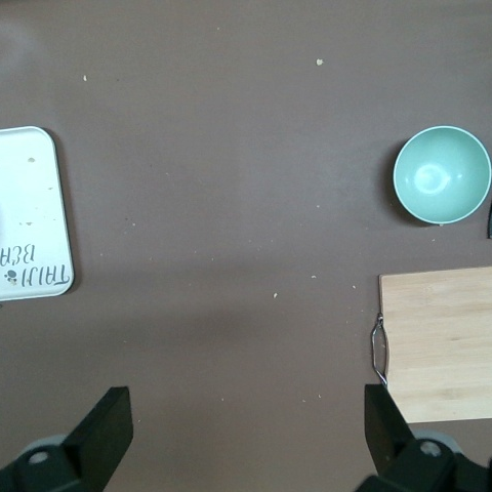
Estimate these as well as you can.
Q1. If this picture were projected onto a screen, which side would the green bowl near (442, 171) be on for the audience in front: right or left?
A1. Right

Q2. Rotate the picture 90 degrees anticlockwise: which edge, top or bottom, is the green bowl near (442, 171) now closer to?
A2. Top

